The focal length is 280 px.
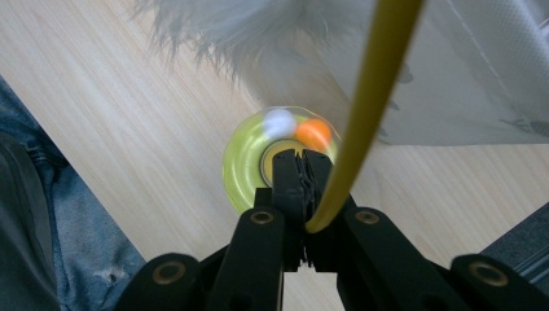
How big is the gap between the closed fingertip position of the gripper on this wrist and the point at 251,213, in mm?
39

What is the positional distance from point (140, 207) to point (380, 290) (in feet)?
0.967

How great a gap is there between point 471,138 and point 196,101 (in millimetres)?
243

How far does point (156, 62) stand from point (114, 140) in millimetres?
93

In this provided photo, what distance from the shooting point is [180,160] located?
0.297m

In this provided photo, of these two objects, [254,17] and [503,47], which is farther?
[254,17]

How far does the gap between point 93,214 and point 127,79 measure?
0.157m

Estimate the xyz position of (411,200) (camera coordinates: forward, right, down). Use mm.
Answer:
(307, 150, 49)

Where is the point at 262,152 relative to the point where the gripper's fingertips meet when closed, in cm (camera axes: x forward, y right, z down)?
(5.6, -1.6, -0.8)

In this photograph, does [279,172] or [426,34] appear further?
[426,34]

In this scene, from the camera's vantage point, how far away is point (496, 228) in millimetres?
310

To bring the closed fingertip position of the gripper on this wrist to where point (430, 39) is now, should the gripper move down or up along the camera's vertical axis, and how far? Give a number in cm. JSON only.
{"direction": "up", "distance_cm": 6.6}

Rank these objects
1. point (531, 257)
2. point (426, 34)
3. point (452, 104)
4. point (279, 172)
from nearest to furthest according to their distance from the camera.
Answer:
point (279, 172) → point (426, 34) → point (452, 104) → point (531, 257)

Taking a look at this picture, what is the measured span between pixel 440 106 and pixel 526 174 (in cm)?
22.4

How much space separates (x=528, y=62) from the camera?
11.1 cm

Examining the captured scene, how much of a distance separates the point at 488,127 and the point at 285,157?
118 millimetres

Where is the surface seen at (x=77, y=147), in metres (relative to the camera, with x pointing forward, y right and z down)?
(0.295, -0.208, -0.009)

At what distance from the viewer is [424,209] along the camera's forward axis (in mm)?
307

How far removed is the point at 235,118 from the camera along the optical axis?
298 mm

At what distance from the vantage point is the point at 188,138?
297 millimetres

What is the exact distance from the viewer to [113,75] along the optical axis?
0.293 meters

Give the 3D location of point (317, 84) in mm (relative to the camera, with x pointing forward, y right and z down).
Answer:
(299, 47, -75)

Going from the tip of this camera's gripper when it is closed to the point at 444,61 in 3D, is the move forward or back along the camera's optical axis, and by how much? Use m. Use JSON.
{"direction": "forward", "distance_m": 0.035}

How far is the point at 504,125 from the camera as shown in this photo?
0.466 ft

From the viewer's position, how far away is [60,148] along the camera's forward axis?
0.296m

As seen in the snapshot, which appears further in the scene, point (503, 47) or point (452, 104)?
point (452, 104)

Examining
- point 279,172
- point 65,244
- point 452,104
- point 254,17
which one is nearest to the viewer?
point 279,172
